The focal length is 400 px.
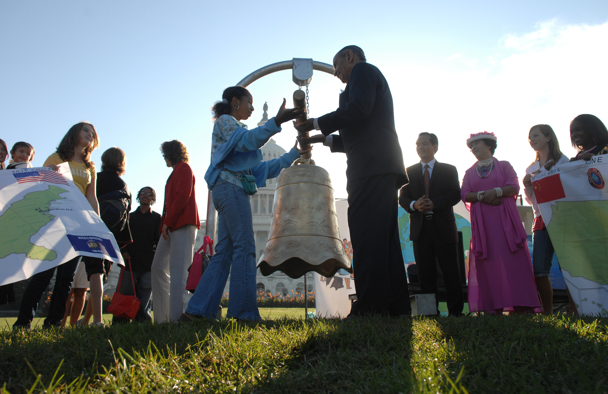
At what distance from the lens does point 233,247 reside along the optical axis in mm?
3074

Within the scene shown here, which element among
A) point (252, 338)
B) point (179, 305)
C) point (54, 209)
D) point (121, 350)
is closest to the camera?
point (121, 350)

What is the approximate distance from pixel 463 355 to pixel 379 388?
454mm

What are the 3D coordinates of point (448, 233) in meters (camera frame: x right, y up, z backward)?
(1.39, -0.36, -3.85)

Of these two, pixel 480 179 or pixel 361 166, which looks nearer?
pixel 361 166

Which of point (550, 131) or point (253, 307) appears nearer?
point (253, 307)

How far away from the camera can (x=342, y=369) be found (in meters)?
1.32

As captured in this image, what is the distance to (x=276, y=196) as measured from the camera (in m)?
3.56

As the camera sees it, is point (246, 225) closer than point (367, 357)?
No

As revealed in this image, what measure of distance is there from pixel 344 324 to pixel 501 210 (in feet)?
8.45

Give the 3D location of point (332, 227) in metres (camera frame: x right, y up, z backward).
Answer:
(0.24, -0.25, -3.29)

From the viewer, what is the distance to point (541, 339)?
1.61 meters

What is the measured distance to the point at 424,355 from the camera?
1.41 m

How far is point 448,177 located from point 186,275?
289 cm

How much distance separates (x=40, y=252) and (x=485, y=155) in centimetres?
409

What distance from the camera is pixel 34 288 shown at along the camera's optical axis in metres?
3.35

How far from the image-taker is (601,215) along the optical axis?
3363 millimetres

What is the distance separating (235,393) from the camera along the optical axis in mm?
1103

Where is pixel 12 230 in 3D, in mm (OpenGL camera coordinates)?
(-1784, -206, -2438)

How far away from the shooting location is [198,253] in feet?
14.2

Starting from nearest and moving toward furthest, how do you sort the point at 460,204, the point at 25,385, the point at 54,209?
1. the point at 25,385
2. the point at 54,209
3. the point at 460,204

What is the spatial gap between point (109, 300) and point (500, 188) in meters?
16.4

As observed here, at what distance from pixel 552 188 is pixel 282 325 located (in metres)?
2.94
